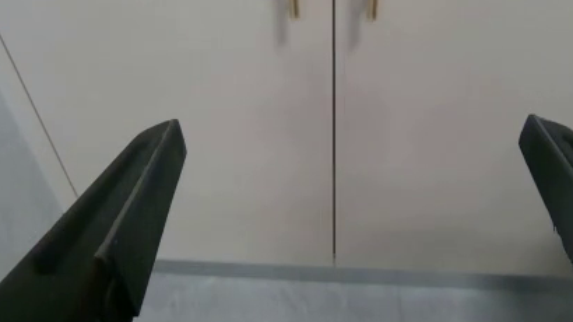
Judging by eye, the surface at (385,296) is 88cm from the camera.
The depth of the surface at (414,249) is 75cm.
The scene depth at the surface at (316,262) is 80cm.
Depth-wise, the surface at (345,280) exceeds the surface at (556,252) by 18cm.
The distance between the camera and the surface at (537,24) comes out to 47cm.
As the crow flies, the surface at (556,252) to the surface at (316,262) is 40cm.
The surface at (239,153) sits 65cm from the camera.
